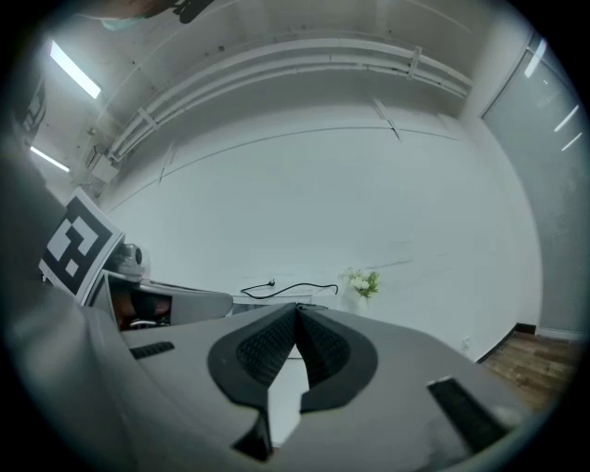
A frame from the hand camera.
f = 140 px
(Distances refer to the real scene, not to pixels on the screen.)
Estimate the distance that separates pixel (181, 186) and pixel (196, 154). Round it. approximately 0.42 m
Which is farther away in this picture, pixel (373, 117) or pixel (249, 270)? pixel (373, 117)
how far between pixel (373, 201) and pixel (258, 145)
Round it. approximately 1.08 m
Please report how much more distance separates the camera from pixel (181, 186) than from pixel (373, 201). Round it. approximately 0.35 m
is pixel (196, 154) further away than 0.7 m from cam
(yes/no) yes
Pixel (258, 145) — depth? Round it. approximately 1.12 m
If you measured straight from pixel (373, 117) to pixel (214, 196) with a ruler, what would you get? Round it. approximately 1.70 m
